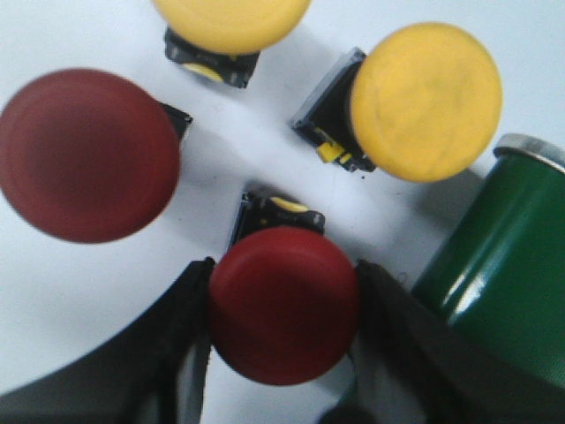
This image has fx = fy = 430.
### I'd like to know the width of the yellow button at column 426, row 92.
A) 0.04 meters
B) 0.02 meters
A

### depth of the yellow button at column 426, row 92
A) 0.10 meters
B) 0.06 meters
A

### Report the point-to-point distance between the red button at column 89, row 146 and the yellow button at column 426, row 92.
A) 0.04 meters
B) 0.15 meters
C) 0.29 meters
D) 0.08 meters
D

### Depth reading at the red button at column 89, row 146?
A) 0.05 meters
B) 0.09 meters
B

